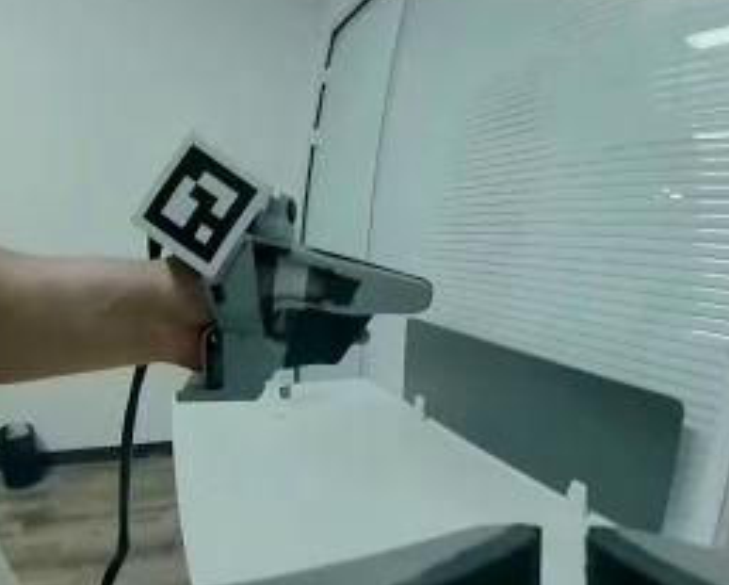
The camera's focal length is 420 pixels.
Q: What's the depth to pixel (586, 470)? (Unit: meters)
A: It's roughly 0.603m from the lens.
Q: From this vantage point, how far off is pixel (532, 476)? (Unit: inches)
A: That's 28.4in.
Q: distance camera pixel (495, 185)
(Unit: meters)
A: Roughly 0.901m.
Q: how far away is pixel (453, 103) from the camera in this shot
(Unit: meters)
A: It's roughly 1.084m from the lens.
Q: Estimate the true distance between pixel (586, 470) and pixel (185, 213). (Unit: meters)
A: Estimated: 0.662m.
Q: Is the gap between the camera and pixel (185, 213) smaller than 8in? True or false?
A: false
